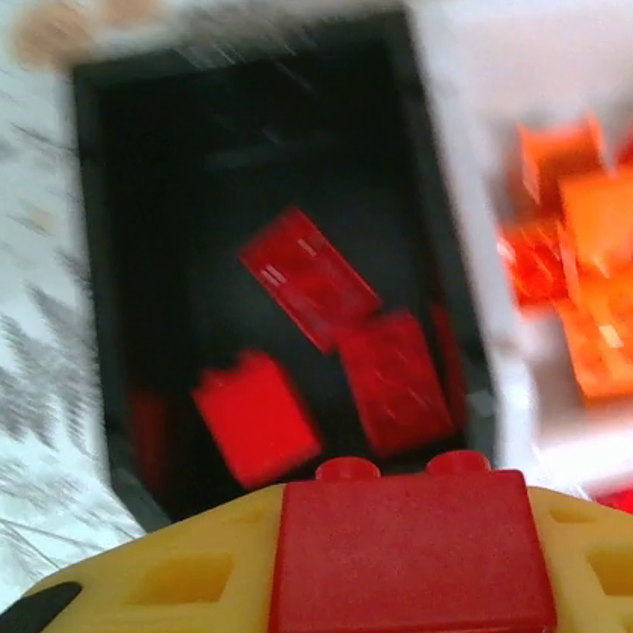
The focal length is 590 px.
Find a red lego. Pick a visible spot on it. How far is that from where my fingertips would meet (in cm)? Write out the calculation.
Where the fingertips would meet: pixel (410, 513), depth: about 9.4 cm
Red lego: pixel (416, 565), depth: about 6.5 cm
Forward = object depth - fingertip depth = 6.5 - 9.4 = -2.9 cm
Right of the fingertips: about 0.0 cm
Down from the fingertips: about -0.5 cm
Total distance = sqrt(forward^2 + right^2 + down^2) = sqrt((-2.9)^2 + 0.0^2 + (-0.5)^2) = 2.9 cm
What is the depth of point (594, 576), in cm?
6.4
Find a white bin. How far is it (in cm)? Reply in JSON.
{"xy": [621, 40], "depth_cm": 23.6}
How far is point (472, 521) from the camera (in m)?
0.069
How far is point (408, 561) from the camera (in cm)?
6.5
